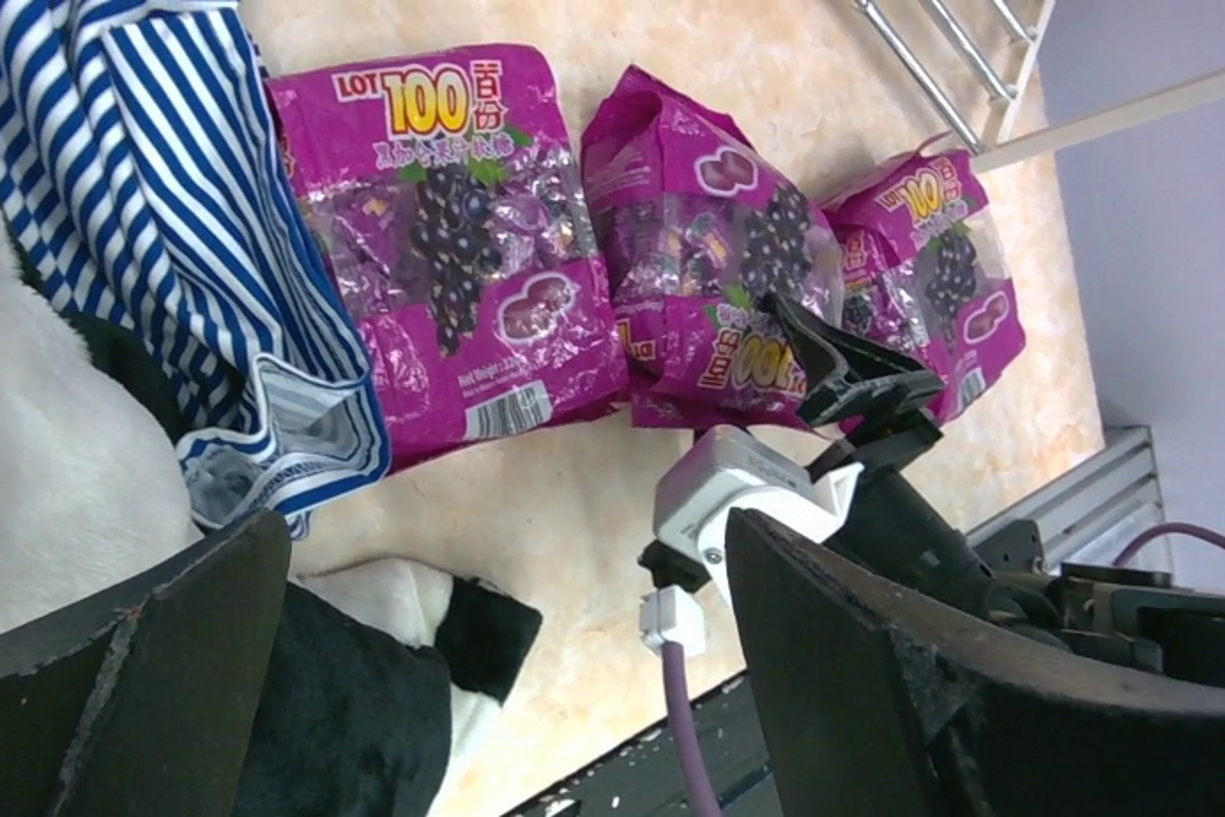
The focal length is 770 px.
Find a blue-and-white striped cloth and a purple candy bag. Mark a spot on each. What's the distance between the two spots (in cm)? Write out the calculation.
Blue-and-white striped cloth: pixel (89, 98), depth ≈ 26.6 cm
Purple candy bag: pixel (428, 145), depth ≈ 30.2 cm
Offset across the image ≈ 11.6 cm
Depth offset = 30.2 - 26.6 = 3.6 cm
Straight-line distance = √(offset across the image² + depth offset²) = √(11.6² + 3.6²) = 12.1 cm
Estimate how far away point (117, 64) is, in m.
0.27
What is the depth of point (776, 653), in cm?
12.1
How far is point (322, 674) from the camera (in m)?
0.22
